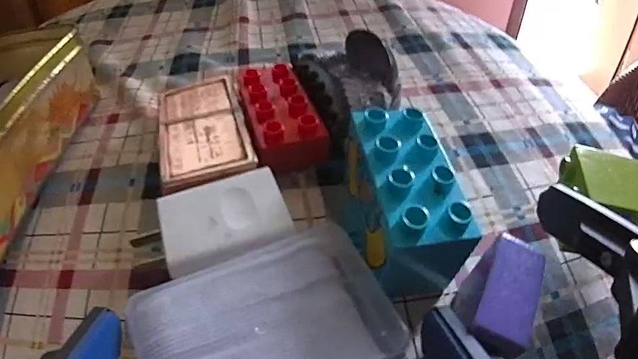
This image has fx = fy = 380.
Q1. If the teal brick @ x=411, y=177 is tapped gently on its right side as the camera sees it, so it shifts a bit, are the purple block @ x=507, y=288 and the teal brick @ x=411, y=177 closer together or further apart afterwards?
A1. further apart

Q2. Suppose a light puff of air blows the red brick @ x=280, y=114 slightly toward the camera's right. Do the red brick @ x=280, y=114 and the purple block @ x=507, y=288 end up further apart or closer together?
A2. closer together

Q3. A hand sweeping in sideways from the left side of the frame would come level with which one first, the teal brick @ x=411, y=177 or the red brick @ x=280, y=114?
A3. the red brick

